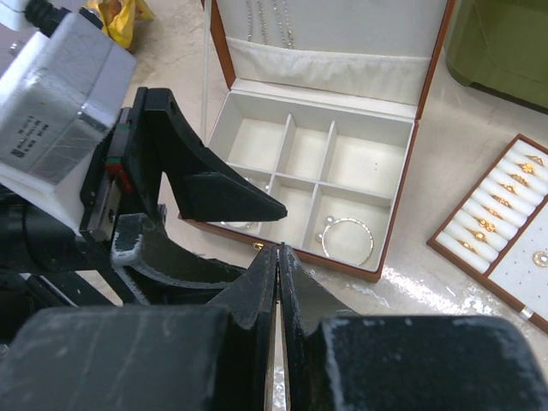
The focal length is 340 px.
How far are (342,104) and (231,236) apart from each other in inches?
7.72

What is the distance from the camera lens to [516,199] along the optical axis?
34.6cm

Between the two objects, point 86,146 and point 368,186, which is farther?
point 368,186

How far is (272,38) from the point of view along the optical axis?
0.35m

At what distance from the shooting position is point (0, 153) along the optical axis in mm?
109

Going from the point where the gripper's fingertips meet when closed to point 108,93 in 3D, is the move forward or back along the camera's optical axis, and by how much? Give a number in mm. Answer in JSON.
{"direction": "back", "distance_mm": 41}

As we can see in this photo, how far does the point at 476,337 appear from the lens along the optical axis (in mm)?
32

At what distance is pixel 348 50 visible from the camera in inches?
13.21

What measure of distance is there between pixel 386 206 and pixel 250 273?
1.011 feet

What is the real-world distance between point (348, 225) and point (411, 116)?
138 mm

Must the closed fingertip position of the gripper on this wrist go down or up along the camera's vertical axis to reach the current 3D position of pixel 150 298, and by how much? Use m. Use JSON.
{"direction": "down", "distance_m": 0.023}

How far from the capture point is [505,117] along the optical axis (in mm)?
394

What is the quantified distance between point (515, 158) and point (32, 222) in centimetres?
42.4

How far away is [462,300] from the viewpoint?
13.78 inches

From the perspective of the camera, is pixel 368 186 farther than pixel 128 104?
No

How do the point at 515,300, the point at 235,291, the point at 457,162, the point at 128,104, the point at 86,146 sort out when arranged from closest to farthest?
the point at 235,291
the point at 86,146
the point at 515,300
the point at 457,162
the point at 128,104

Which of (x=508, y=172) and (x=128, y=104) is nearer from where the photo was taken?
(x=508, y=172)

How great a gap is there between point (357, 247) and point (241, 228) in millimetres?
144

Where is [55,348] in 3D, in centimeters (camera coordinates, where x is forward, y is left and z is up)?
(3.1, 2.1, -1.3)

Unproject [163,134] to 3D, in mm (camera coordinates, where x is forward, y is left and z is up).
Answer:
(184, 65, 42)

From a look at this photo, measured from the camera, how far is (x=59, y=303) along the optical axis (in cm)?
44.9

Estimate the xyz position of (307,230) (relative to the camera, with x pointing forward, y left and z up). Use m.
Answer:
(0.382, -0.030, -0.023)

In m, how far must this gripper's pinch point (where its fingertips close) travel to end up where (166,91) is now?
0.11

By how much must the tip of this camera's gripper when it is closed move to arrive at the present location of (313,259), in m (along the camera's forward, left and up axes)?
(0.205, -0.036, -0.034)

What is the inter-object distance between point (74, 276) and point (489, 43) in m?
0.57

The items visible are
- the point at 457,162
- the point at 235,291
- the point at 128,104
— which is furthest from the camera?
the point at 128,104

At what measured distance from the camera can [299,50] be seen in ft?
1.16
